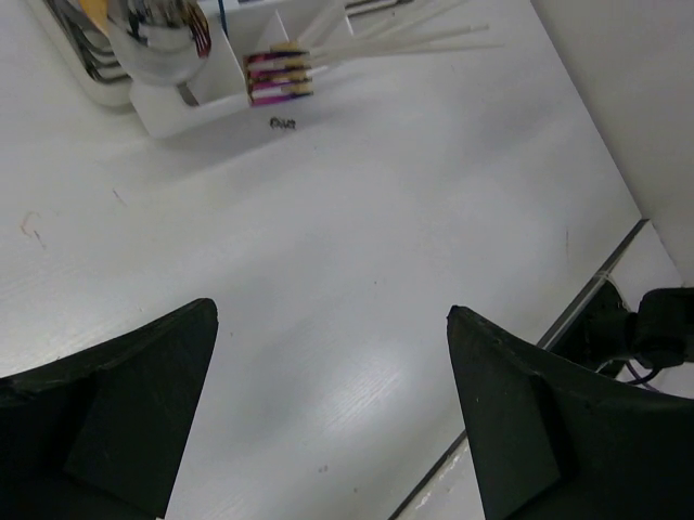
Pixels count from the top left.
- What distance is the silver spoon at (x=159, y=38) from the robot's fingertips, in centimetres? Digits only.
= 14.7
